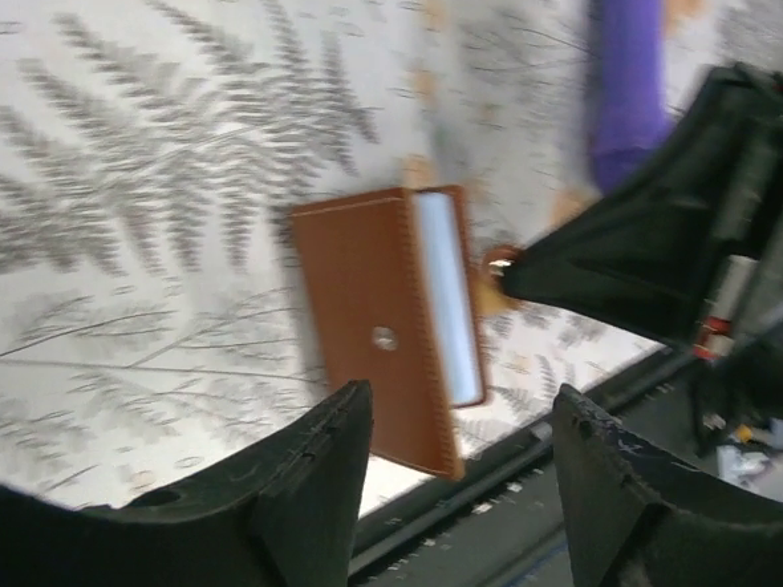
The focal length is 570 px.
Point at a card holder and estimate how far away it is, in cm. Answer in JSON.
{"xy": [380, 241], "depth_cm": 20.4}
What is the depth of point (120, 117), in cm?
19.9
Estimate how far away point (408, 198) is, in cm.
19.1
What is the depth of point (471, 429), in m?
0.318
